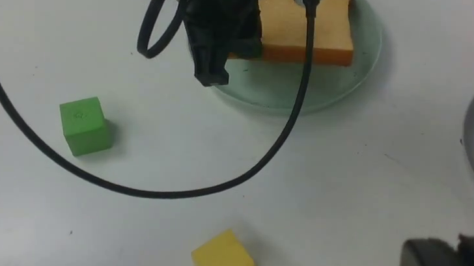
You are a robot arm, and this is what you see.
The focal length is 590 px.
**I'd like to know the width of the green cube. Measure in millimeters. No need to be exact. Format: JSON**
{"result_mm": 37}

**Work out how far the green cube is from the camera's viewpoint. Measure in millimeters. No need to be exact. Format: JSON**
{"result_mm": 506}

